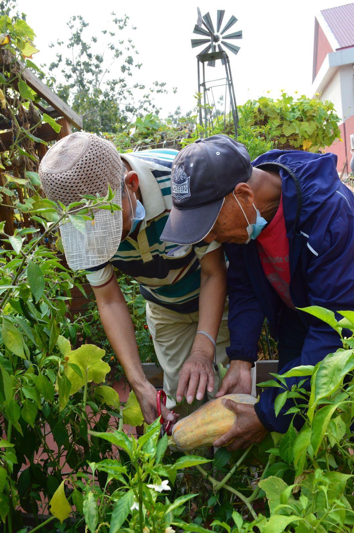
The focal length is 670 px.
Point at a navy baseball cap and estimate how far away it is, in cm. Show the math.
Pixel: (203, 186)
Opposite edges: (173, 241), (229, 137)
Size in the image = √((229 − 173)² + (241 − 137)²) = 118 px
Physical size ≈ 24.2 cm
Distance from the camera = focal length × physical size ÷ size in the image = 670 × 24.2 ÷ 118 = 137.4 cm
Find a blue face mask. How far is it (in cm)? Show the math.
Pixel: (137, 214)
Opposite edges: (132, 232), (137, 199)
Size in the image = √((137 − 132)² + (232 − 199)²) = 33 px
Physical size ≈ 7.5 cm
Distance from the camera = focal length × physical size ÷ size in the image = 670 × 7.5 ÷ 33 = 152.3 cm
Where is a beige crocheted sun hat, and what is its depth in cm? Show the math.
Pixel: (77, 181)
Opposite edges: (77, 131), (96, 266)
Size in the image = √((96 − 77)² + (266 − 131)²) = 136 px
Physical size ≈ 27.3 cm
Distance from the camera = focal length × physical size ÷ size in the image = 670 × 27.3 ÷ 136 = 134.5 cm
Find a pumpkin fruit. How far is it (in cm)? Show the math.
Pixel: (206, 423)
Opposite edges: (171, 446), (250, 395)
Size in the image = √((250 − 171)² + (446 − 395)²) = 94 px
Physical size ≈ 19.0 cm
Distance from the camera = focal length × physical size ÷ size in the image = 670 × 19.0 ÷ 94 = 135.4 cm
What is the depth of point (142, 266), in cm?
164.7
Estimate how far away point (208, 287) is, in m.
1.615
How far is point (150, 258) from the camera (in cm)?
161.8
